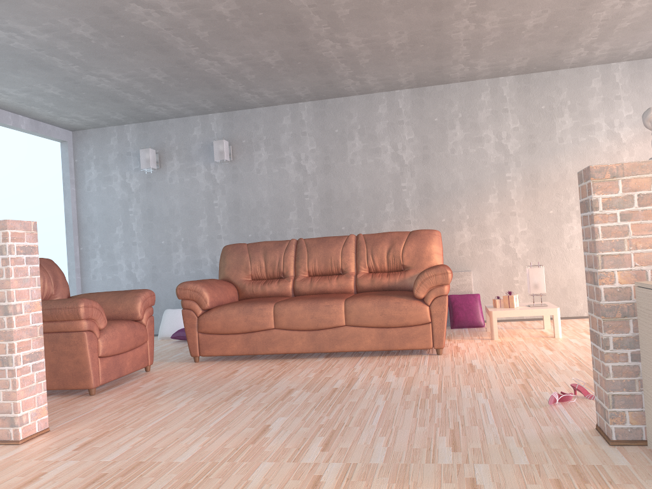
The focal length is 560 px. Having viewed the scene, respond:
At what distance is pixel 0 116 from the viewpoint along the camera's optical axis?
563cm

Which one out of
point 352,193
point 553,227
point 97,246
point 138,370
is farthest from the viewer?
point 97,246

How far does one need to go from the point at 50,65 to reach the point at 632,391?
4.62 m

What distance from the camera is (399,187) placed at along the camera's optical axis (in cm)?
592

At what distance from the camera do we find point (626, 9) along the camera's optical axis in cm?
422

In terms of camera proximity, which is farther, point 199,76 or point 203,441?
point 199,76

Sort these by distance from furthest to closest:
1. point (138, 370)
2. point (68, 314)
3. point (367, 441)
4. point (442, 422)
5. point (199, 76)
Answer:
point (199, 76)
point (138, 370)
point (68, 314)
point (442, 422)
point (367, 441)

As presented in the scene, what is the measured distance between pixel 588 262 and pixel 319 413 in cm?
144

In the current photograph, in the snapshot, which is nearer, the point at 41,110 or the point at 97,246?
the point at 41,110

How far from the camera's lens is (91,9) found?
3.64m

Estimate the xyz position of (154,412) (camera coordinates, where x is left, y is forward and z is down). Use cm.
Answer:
(93, 305, 91)

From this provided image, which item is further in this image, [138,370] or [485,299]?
[485,299]

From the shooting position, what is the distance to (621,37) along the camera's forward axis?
4.82 m

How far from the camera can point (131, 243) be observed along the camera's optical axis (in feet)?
21.5

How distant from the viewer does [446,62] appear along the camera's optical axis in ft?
16.9

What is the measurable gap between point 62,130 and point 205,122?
1.72m

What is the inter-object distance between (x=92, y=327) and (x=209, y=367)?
3.34 feet

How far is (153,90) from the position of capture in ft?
17.6

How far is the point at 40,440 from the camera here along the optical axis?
2689mm

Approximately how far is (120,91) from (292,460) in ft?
14.1

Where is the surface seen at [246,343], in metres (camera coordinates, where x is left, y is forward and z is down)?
(0.63, 4.42, 0.78)

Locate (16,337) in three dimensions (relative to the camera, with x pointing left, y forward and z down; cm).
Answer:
(146, 267, 44)

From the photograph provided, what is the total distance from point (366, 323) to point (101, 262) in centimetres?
382
